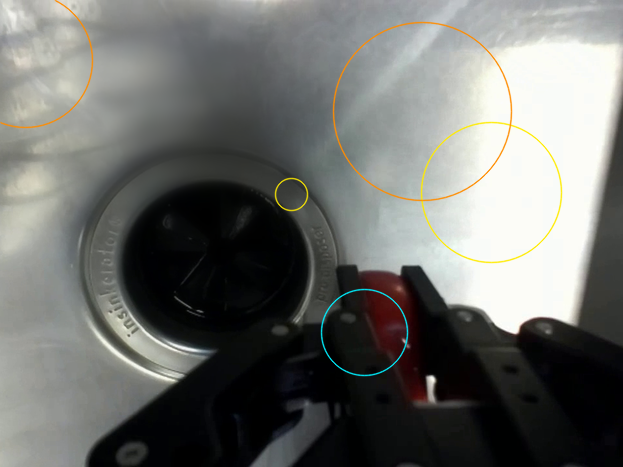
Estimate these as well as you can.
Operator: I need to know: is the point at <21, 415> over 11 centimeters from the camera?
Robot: Yes
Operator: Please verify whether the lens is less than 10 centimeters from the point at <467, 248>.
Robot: No
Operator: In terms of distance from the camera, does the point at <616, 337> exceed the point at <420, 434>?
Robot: Yes
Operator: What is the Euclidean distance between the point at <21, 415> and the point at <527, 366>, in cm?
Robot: 24.0 centimeters
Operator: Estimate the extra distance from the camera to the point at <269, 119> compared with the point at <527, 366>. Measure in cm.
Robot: 9.7 centimeters
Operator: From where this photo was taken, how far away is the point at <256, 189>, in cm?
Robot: 20.4 centimeters
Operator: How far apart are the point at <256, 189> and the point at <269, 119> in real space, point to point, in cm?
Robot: 3.0 centimeters
